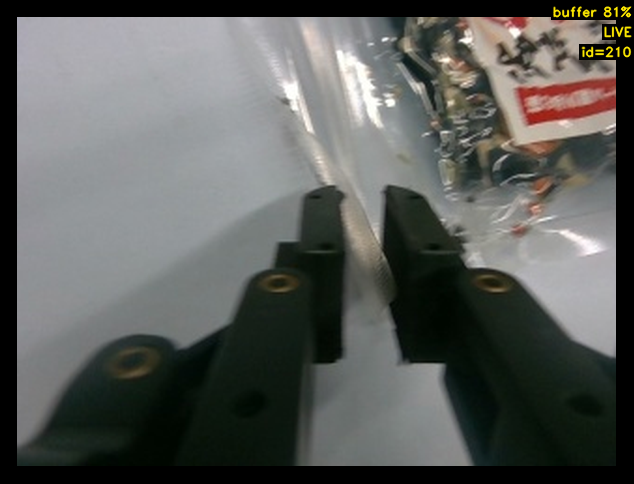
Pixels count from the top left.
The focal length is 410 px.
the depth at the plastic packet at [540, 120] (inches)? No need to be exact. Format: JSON {"answer_in": 5}
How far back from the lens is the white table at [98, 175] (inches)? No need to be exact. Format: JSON {"answer_in": 4}
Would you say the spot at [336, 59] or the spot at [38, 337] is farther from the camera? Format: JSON {"answer": "spot at [336, 59]"}
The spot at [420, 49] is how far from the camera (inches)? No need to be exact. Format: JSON {"answer_in": 5}
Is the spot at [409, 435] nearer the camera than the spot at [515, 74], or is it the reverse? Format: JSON {"answer": "spot at [409, 435]"}
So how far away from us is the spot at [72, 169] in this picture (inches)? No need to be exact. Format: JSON {"answer_in": 4}
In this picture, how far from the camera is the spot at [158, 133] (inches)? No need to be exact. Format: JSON {"answer_in": 4}
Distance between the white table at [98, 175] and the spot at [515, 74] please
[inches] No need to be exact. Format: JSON {"answer_in": 5}
